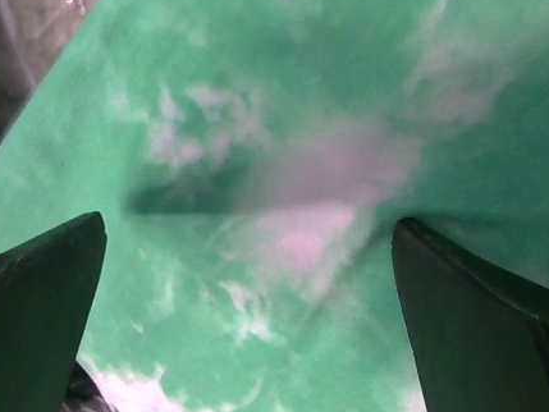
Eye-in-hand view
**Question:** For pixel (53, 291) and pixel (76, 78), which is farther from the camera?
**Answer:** pixel (76, 78)

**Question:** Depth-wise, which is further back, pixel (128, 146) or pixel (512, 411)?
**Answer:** pixel (128, 146)

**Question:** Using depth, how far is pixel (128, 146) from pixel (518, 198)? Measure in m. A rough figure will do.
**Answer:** 0.11 metres

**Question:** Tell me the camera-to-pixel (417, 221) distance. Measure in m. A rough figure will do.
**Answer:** 0.14 metres

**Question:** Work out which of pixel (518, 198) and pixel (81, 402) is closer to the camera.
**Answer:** pixel (518, 198)

